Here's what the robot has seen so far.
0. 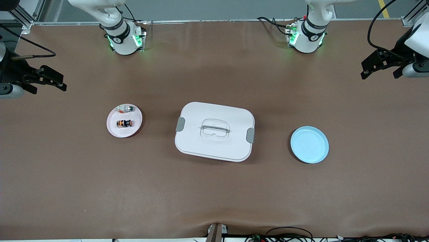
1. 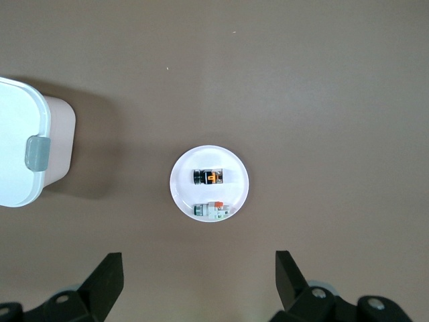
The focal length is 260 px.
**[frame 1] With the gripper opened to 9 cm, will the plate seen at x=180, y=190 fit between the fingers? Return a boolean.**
False

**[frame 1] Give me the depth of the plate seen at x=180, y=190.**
Roughly 62.0 cm.

